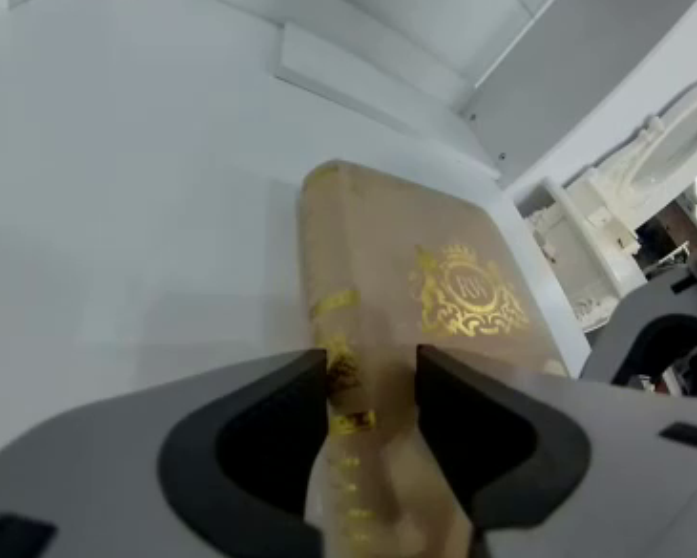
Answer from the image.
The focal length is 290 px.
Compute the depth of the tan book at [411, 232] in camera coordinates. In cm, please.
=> ~16.2cm
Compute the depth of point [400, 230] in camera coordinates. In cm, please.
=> ~15.8cm
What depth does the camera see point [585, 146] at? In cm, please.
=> ~70.9cm
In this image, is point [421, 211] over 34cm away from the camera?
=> no
